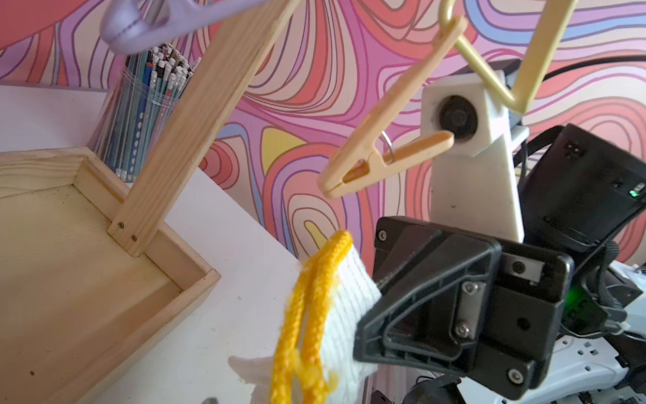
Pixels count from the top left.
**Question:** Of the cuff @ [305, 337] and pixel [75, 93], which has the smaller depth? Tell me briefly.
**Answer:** Between the cuff @ [305, 337] and pixel [75, 93], the one closer to the camera is the cuff @ [305, 337].

